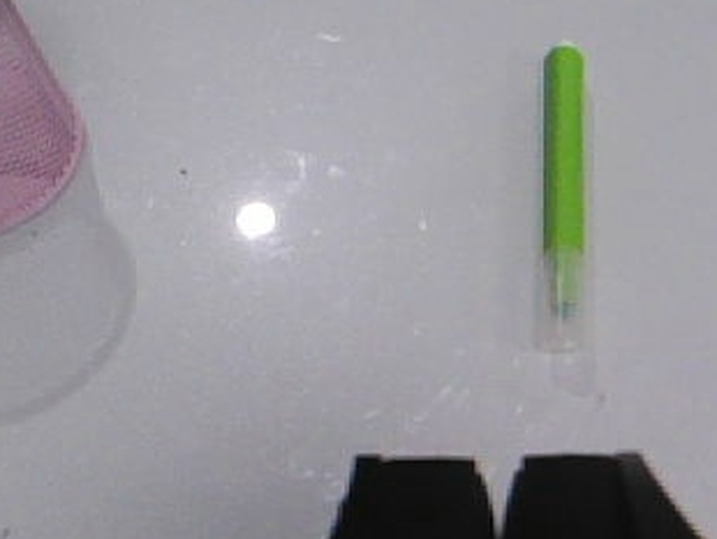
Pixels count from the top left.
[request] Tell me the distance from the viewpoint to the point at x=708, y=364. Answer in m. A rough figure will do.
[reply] about 0.39 metres
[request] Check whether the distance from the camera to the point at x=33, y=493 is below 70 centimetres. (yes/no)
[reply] yes
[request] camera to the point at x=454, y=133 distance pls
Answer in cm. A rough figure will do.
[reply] about 45 centimetres
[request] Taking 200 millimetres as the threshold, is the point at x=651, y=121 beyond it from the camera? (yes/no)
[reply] yes
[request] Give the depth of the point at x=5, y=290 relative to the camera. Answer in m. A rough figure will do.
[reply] about 0.43 metres
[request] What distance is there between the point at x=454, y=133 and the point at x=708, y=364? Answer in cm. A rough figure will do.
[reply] about 13 centimetres
